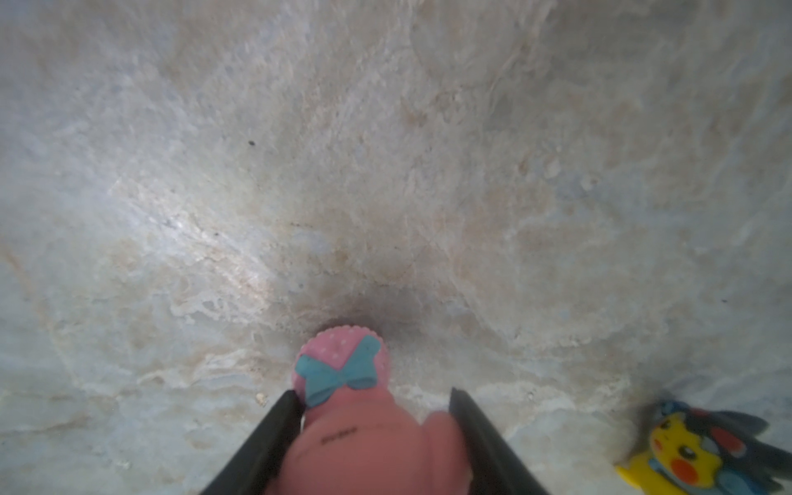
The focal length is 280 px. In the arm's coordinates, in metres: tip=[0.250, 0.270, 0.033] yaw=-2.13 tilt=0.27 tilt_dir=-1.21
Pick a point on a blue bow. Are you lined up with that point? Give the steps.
Blue bow: pixel (343, 376)
Going straight down, the gripper lands at: (372, 365)
Gap right in the picture ≈ -0.012 m
Gap up in the picture ≈ 0.015 m, ignoring height (the point only appears below the landing spot because of the viewpoint)
Picture right, in the arm's axes = (cos(yaw), sin(yaw)) = (cos(-2.13), sin(-2.13)) = (-0.531, -0.848)
Picture up, in the arm's axes = (-sin(yaw), cos(yaw)) = (0.848, -0.531)
Move = gap right × picture right + gap up × picture up = -0.012 × (-0.531, -0.848) + 0.015 × (0.848, -0.531) = (0.019, 0.002) m
Target = tip + move = (0.250, 0.270) + (0.019, 0.002) = (0.269, 0.272) m
Distance to move = √(0.019² + 0.002²) = 0.019 m
Lined up (within 0.02 m)? 0.019 < 0.02, so yes
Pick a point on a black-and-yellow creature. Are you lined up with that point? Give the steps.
Black-and-yellow creature: pixel (686, 453)
Going straight down, the gripper lands at: (372, 365)
Gap right in the picture ≈ 0.141 m
Gap up in the picture ≈ -0.042 m
Picture right, in the arm's axes = (cos(yaw), sin(yaw)) = (cos(-2.13), sin(-2.13)) = (-0.531, -0.848)
Picture up, in the arm's axes = (-sin(yaw), cos(yaw)) = (0.848, -0.531)
Move = gap right × picture right + gap up × picture up = 0.141 × (-0.531, -0.848) + (-0.042) × (0.848, -0.531) = (-0.110, -0.097) m
Target = tip + move = (0.250, 0.270) + (-0.110, -0.097) = (0.140, 0.173) m
Distance to move = √((-0.110)² + (-0.097)²) = 0.147 m
Lined up (within 0.02 m)? 0.147 ≥ 0.02, so no
